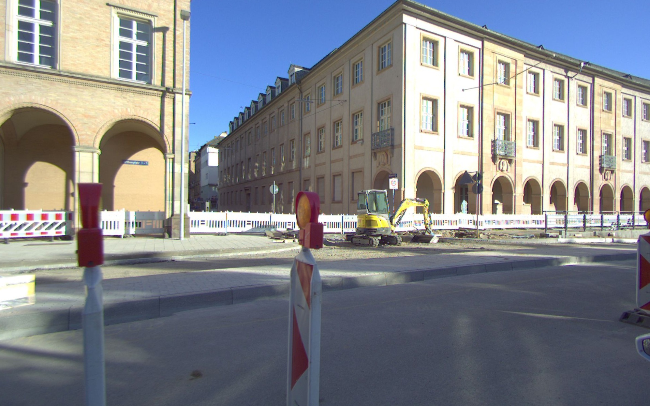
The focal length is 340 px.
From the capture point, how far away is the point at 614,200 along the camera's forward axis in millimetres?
31334

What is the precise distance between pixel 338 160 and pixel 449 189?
863 cm

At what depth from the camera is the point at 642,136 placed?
110 feet

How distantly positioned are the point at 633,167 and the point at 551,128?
12941 mm

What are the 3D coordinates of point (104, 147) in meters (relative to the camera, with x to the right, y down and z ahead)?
(-10.23, -2.50, 15.63)

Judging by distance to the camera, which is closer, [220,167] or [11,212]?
[11,212]

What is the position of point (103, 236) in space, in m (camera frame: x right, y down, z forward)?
(-8.73, 1.27, 13.30)

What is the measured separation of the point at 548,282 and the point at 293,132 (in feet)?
95.5

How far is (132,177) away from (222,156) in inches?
1885

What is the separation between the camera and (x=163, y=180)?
1397 cm

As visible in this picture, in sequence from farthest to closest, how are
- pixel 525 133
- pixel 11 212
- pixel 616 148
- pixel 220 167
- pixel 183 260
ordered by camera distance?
1. pixel 220 167
2. pixel 616 148
3. pixel 525 133
4. pixel 11 212
5. pixel 183 260

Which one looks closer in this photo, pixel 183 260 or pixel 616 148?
pixel 183 260

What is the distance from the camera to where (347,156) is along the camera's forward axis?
25255 millimetres

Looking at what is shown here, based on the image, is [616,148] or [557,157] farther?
[616,148]

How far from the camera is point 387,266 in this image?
720 cm

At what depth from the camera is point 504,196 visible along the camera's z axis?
83.0 ft

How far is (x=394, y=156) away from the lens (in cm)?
2071

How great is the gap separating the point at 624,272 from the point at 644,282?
4.39 meters

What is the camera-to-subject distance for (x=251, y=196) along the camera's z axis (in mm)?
45965

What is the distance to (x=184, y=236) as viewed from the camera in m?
13.8

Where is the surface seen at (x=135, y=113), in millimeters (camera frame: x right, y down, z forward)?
(-7575, -3462, 13486)

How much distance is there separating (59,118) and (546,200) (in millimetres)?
32122

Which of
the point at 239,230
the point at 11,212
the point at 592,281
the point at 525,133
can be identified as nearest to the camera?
the point at 592,281
